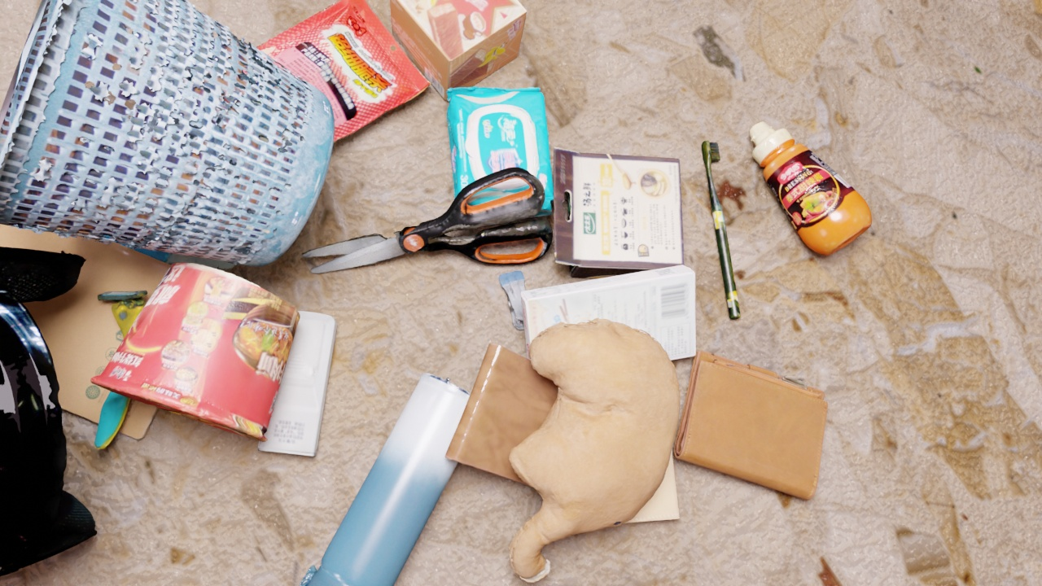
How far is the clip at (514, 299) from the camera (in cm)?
69.6
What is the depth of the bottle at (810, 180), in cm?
73.7
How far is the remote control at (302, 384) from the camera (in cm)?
65.3
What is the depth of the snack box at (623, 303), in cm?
67.3
